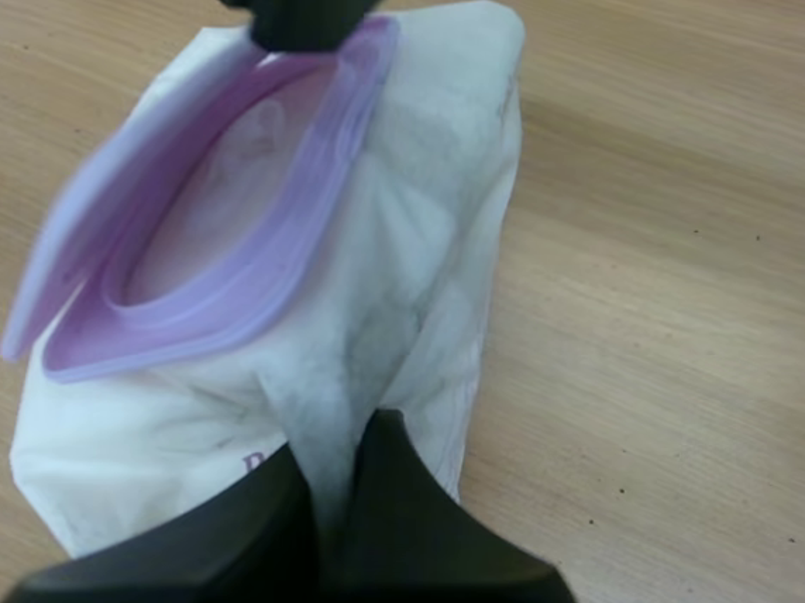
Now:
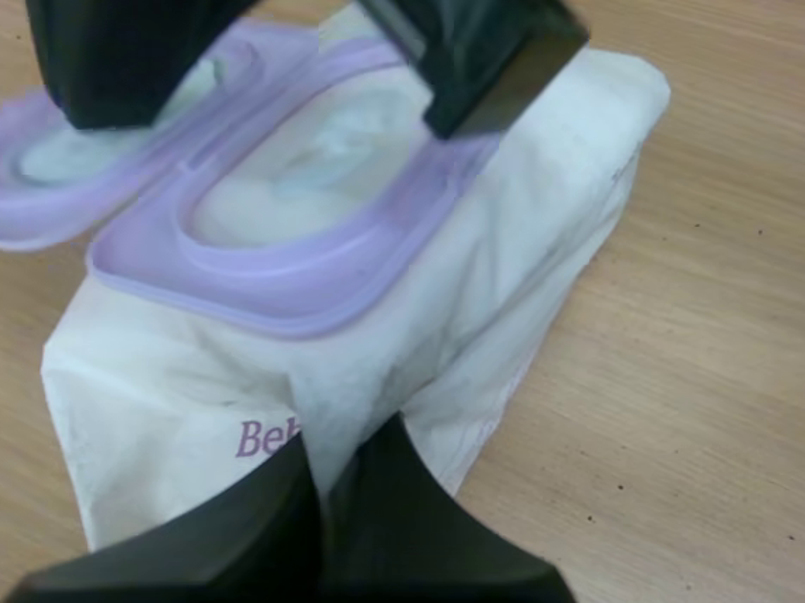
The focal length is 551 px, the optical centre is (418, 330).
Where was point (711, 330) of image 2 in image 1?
[710, 334]
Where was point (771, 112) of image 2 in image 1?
[768, 119]
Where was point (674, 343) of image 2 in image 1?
[674, 347]
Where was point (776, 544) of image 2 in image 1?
[776, 547]
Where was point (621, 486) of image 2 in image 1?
[622, 490]
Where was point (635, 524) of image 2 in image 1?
[636, 528]
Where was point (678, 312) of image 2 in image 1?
[678, 316]
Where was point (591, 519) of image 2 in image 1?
[592, 522]
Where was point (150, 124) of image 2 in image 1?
moved
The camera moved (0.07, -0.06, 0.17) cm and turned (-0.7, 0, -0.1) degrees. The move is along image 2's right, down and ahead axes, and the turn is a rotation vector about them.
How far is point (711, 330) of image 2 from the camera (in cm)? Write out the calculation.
Same point in image 1: (710, 334)
Lens distortion: small
Corrected for the turn = (710, 334) rotated by (0.7, 0, 0.1) degrees = (710, 328)
Shift in y = 328 - 330 = -2 px, too small to triangulate
Estimated depth ~ 19.2 cm
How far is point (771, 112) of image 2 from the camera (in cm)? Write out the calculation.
Same point in image 1: (768, 119)
Lens distortion: small
Corrected for the turn = (768, 119) rotated by (0.7, 0, 0.1) degrees = (770, 112)
Shift in x = 770 - 771 = -1 px, too small to triangulate
Estimated depth ~ 23.8 cm
